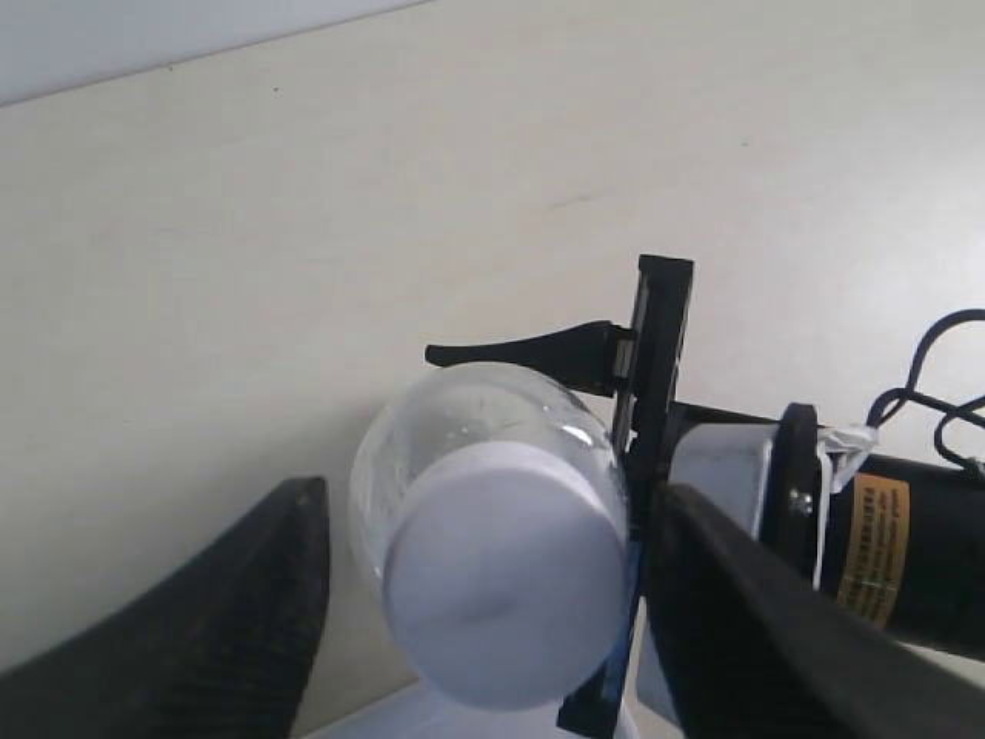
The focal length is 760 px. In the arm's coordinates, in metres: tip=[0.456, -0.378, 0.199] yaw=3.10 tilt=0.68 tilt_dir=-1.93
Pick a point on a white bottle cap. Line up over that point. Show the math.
White bottle cap: pixel (500, 578)
Where the gripper would land: (499, 537)
Error right in the picture ≈ -0.002 m
Error up in the picture ≈ -0.006 m
Picture right, in the arm's axes = (cos(yaw), sin(yaw)) = (cos(3.10), sin(3.10)) = (-0.999, 0.042)
Picture up, in the arm's axes = (-sin(yaw), cos(yaw)) = (-0.042, -0.999)
Move = error right × picture right + error up × picture up = -0.002 × (-0.999, 0.042) + (-0.006) × (-0.042, -0.999) = (0.002, 0.006) m
New position = tip + move = (0.456, -0.378) + (0.002, 0.006) = (0.458, -0.372) m
Length of the move = √(0.002² + 0.006²) = 0.006 m
Lined up before the move (within 0.02 m)? 0.006 < 0.02, so yes
